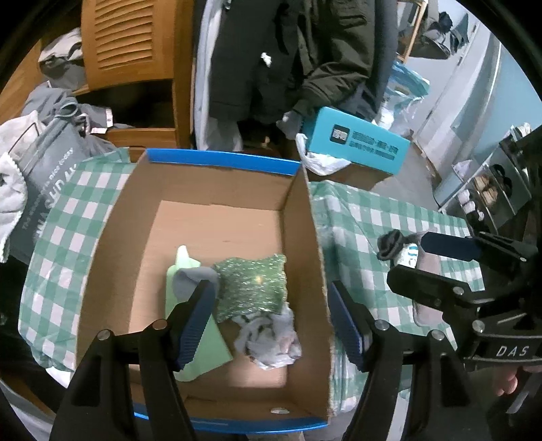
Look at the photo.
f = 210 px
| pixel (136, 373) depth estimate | 6.9 in |
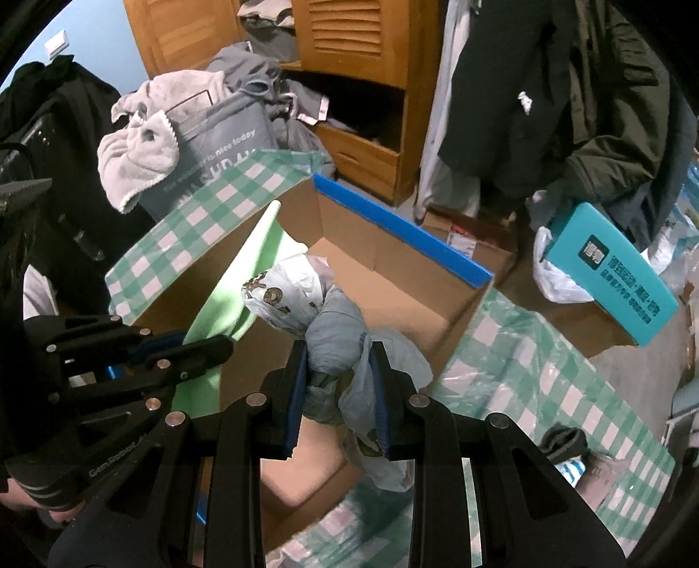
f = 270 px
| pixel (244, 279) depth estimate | 6.0 in |
